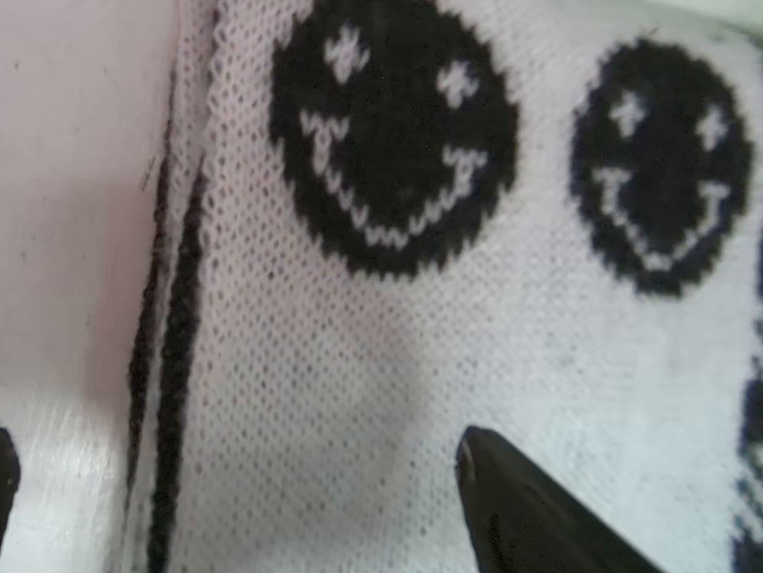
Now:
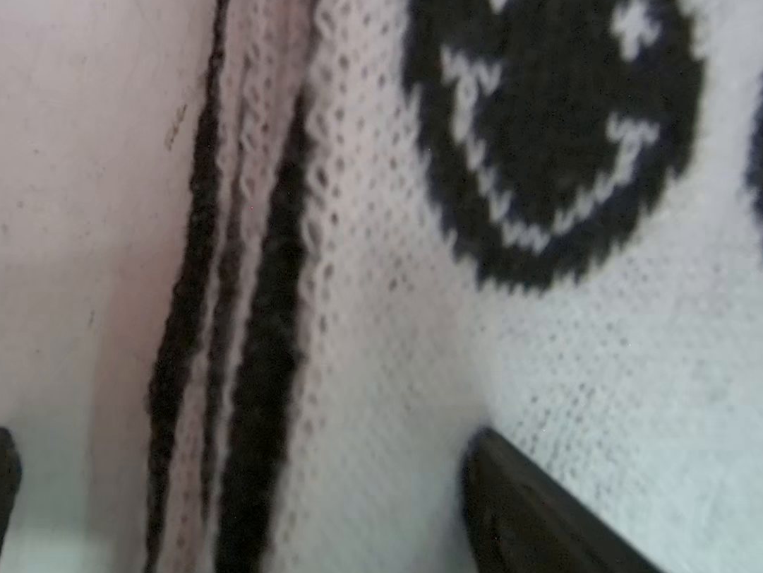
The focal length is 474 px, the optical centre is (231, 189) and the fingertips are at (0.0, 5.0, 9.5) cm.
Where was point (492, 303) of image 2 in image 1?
[366, 288]
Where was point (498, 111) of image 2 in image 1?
[349, 150]
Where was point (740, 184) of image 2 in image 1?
[565, 193]
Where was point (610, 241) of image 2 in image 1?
[461, 239]
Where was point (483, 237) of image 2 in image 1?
[348, 238]
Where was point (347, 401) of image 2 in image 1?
[234, 356]
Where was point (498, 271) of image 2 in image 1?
[367, 264]
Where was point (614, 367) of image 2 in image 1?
[486, 340]
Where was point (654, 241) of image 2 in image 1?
[497, 238]
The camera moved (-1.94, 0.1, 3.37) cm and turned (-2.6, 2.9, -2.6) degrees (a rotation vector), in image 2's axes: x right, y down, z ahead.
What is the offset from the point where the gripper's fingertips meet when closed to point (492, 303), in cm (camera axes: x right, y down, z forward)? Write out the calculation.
In image 1: (366, 288)
Lens distortion: small
Without the rotation = (366, 288) rotated by (2.6, -2.9, 2.6) degrees = (335, 270)
Disparity in x = 335 - 492 = -157 px
Pixels from centre = 335 - 231 = 104 px
Depth = (focal length · move right - pixels from centre · move ahead) / disparity = (474 · (-1.94) - 104 · 3.37) / (-157) = (-919.56 - 350.48) / (-157) = -1270.04 / (-157) = 8.1 cm
Right of the camera ≈ 4.5 cm
Down from the camera ≈ 1.8 cm
Offset = (right, down, depth) - fingertips = (4.5, 1.8, 8.1) - (0.0, 5.0, 9.5) = (4.5, -3.2, -1.4) cm
Between the fingers? no
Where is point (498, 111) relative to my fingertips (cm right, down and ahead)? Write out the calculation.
In image 1: (349, 150)
Lens distortion: small
Without the rotation = (349, 150) rotated by (2.6, -2.9, 2.6) degrees = (326, 134)
Disparity in x = 326 - 498 = -172 px
Pixels from centre = 326 - 231 = 95 px
Depth = (focal length · move right - pixels from centre · move ahead) / disparity = (474 · (-1.94) - 95 · 3.37) / (-172) = (-919.56 - 320.15) / (-172) = -1239.71 / (-172) = 7.2 cm
Right of the camera = (x - centre x) · depth / focal length = (498 - 231) · 7.2 / 474 = 4.1 cm
Down from the camera = (y - centre y) · depth / focal length = (111 - 189) · 7.2 / 474 = -1.2 cm
Offset = (right, down, depth) - fingertips = (4.1, -1.2, 7.2) - (0.0, 5.0, 9.5) = (4.1, -6.2, -2.3) cm
Between the fingers? no
